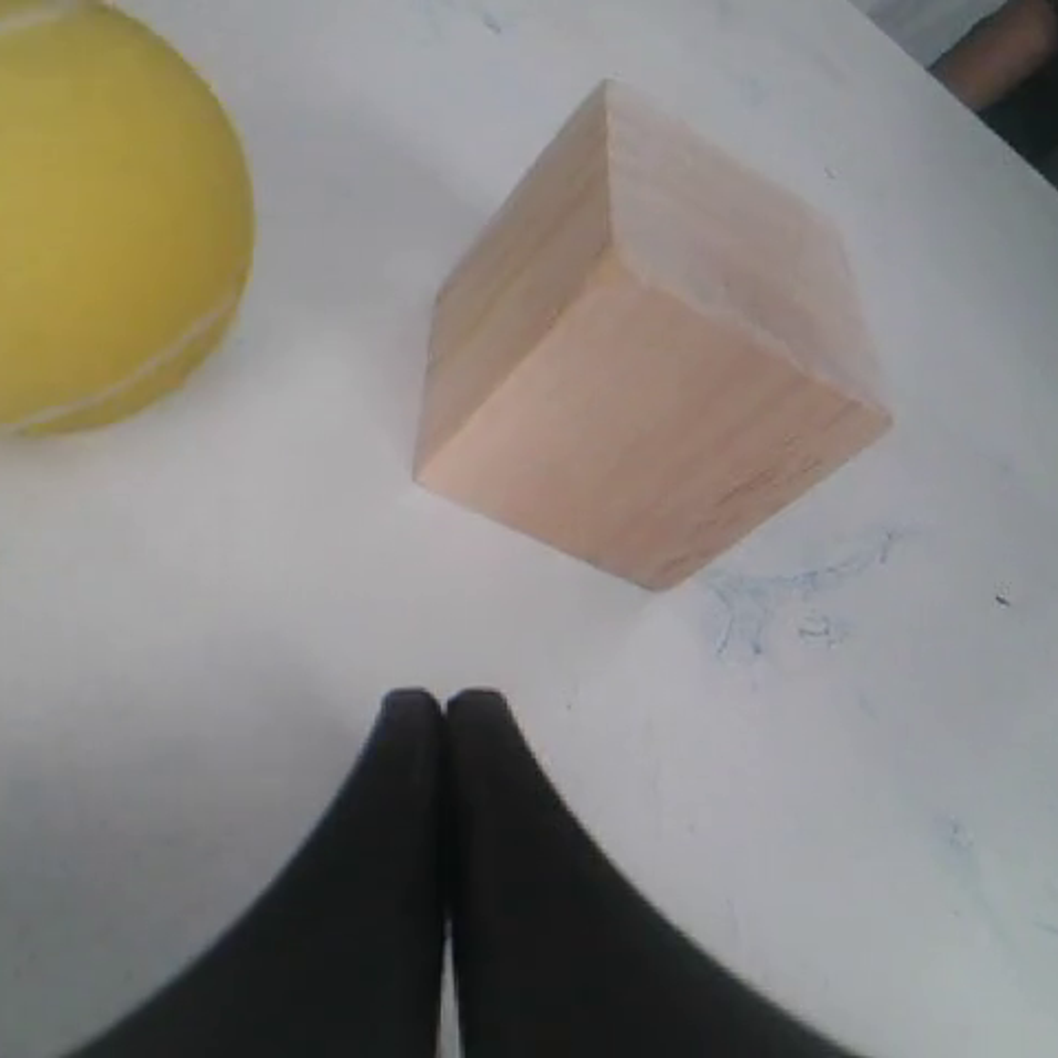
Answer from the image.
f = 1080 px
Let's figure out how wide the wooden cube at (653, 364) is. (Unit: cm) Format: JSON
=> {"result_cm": 8.3}
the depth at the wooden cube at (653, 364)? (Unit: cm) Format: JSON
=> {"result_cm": 17.5}
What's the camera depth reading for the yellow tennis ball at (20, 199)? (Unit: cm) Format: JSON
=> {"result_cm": 13.3}
